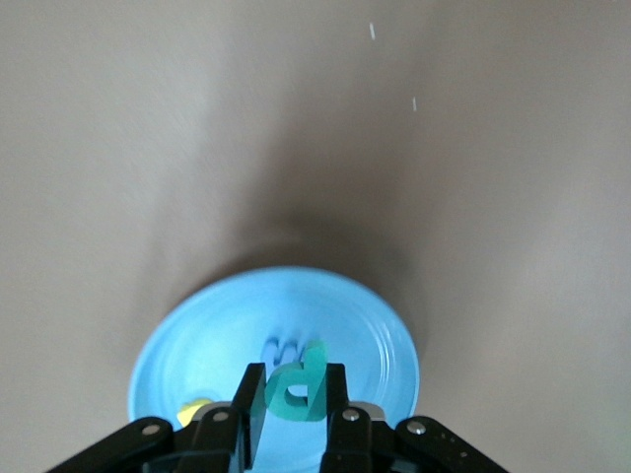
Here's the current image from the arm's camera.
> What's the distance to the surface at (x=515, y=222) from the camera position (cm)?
28.1
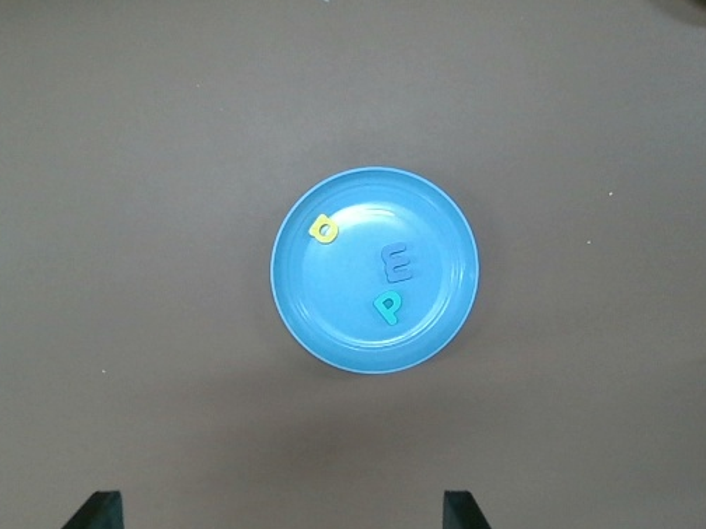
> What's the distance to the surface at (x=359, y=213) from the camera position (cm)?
53.2
